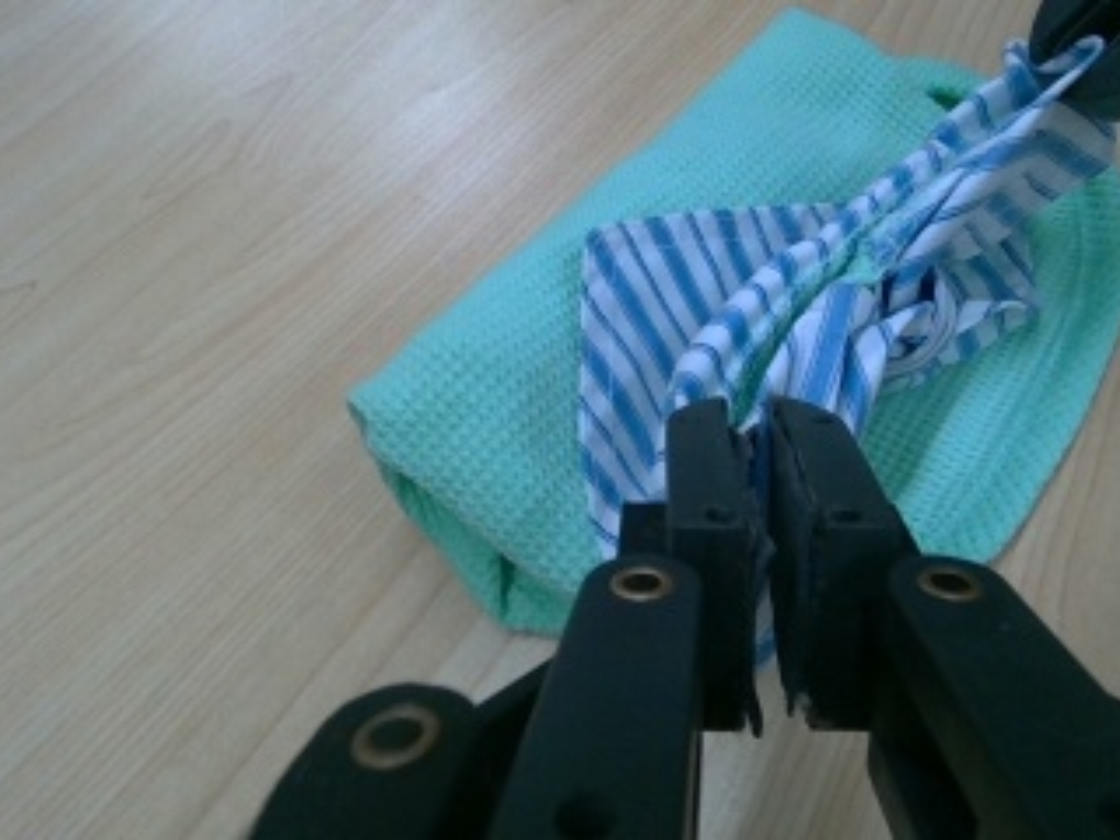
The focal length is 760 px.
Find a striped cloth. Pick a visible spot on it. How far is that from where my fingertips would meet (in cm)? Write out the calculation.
Where the fingertips would meet: at (737, 463), depth ≈ 11.2 cm
Striped cloth: at (810, 302), depth ≈ 15.2 cm
Ahead = object depth − fingertip depth = 15.2 − 11.2 = 4.0 cm
Right of the fingertips ≈ 1.8 cm
Down from the fingertips ≈ -3.0 cm
Straight-line distance = √(ahead² + right² + down²) = √(4.0² + 1.8² + (-3.0)²) = 5.3 cm
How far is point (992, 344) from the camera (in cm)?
16.8
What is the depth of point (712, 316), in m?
0.167
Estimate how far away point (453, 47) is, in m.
0.245
